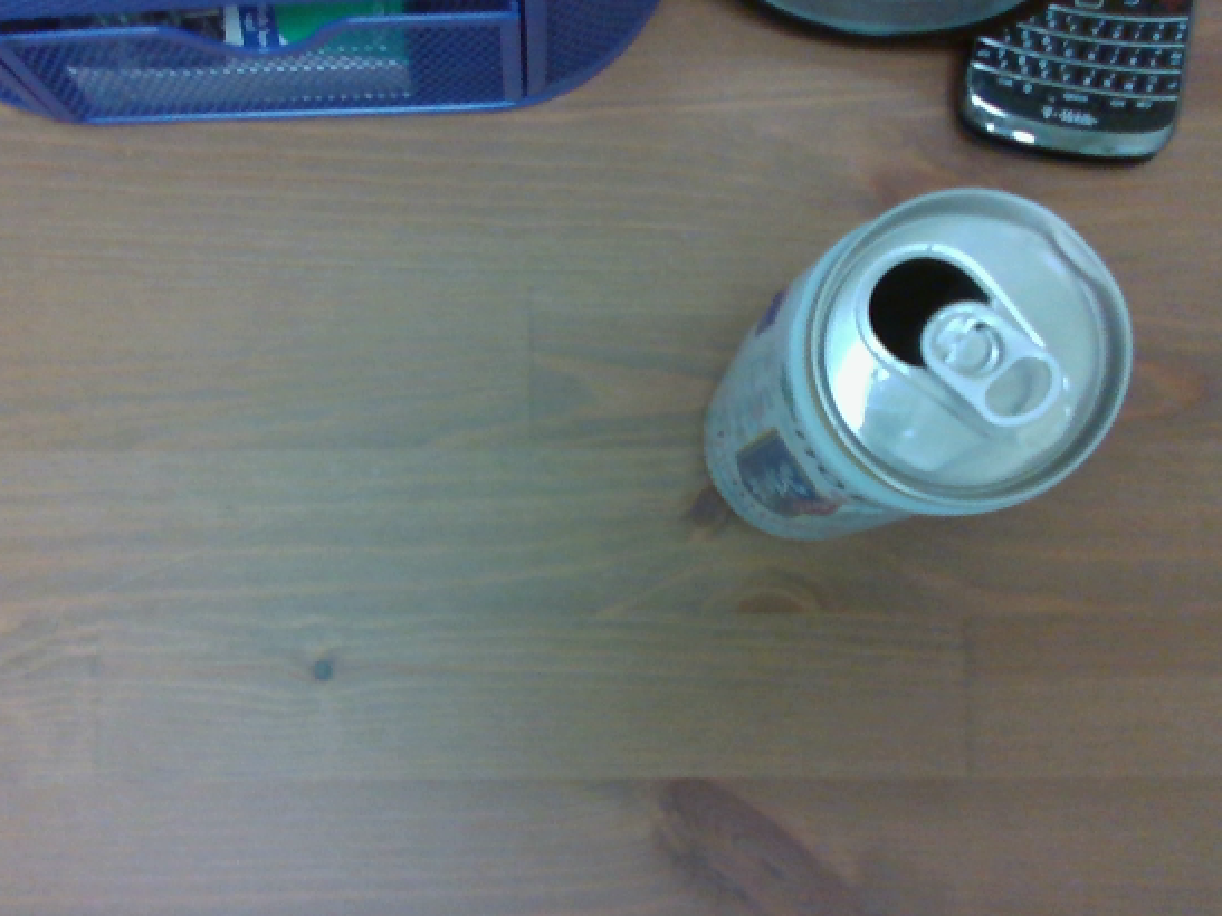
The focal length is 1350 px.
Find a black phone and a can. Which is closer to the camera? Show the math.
Black phone: pixel (1080, 74), depth ~ 36.9 cm
Can: pixel (937, 371), depth ~ 22.4 cm
Compare the depths: 22.4 < 36.9
Closer to the camera: can
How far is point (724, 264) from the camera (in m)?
0.381
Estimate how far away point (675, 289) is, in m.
0.381
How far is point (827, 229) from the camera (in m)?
0.381
